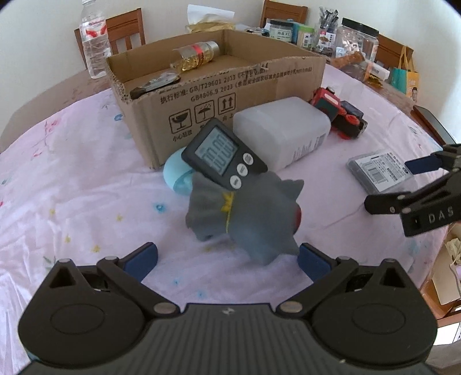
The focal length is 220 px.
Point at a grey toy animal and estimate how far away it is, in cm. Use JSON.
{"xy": [260, 215], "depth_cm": 12.4}
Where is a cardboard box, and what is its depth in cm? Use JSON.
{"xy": [255, 71], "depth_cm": 17.6}
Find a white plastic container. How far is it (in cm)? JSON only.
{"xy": [282, 130], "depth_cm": 16.9}
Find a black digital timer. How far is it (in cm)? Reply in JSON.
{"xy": [216, 153], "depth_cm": 16.4}
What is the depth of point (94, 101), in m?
0.290
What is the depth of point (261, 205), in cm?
12.6
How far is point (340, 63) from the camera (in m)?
0.382
